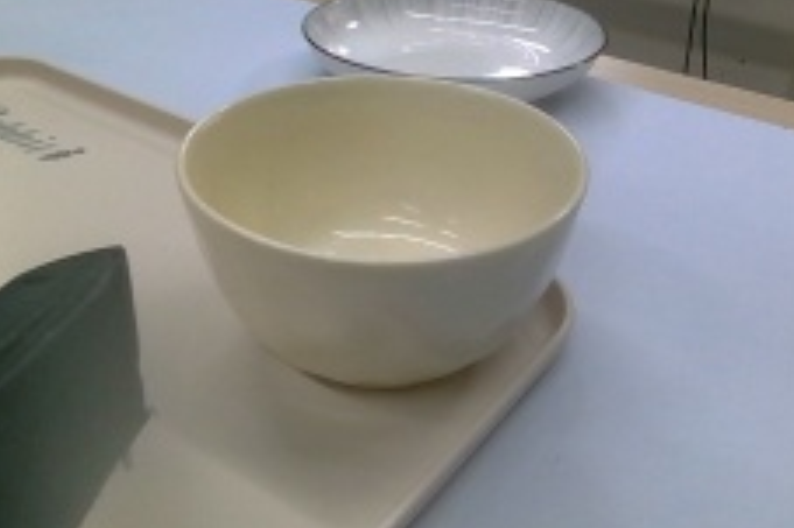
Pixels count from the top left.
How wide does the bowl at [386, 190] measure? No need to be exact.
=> 100mm.
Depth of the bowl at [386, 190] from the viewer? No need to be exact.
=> 292mm.
